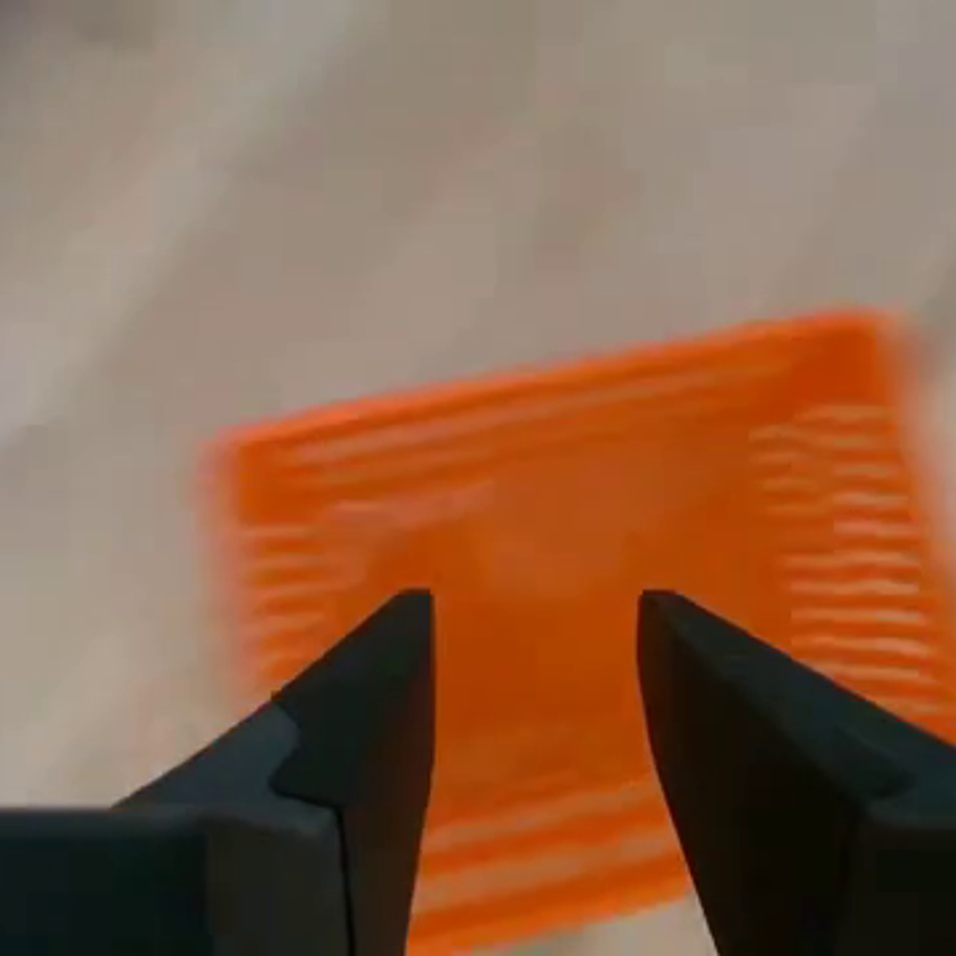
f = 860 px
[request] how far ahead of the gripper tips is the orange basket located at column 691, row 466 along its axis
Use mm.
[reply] 114
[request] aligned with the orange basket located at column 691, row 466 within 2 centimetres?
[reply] no
